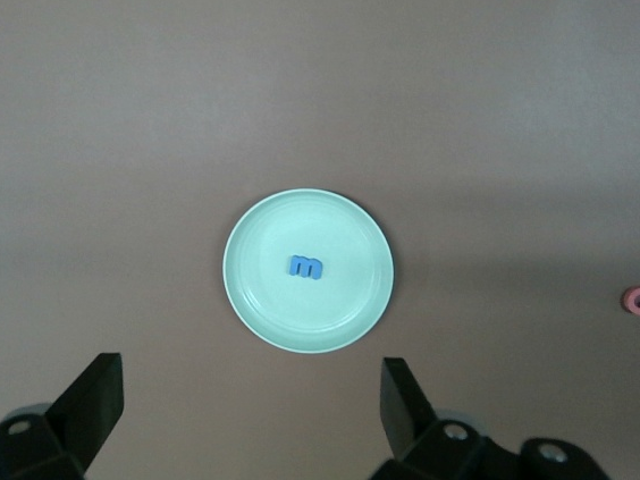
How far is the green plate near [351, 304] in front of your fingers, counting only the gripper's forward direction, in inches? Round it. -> 14 in.
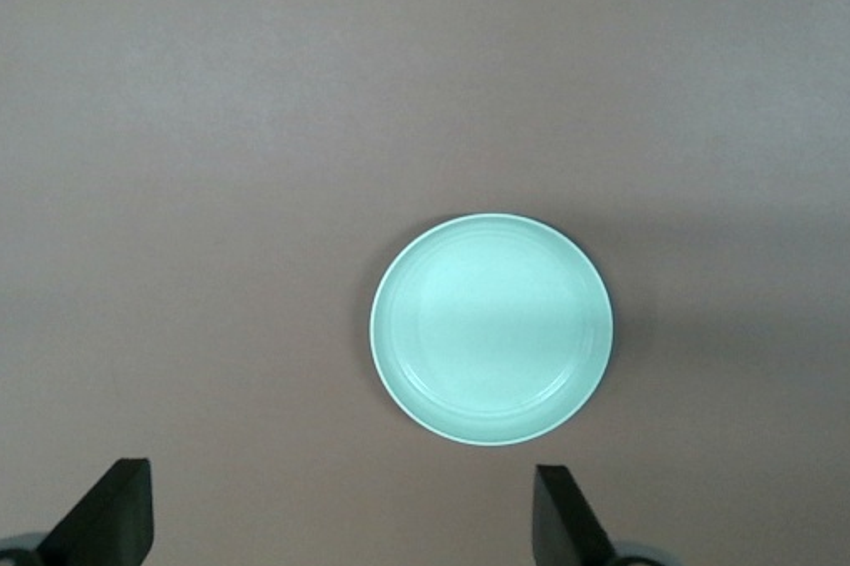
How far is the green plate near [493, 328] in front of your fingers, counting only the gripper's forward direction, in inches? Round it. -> 15 in.
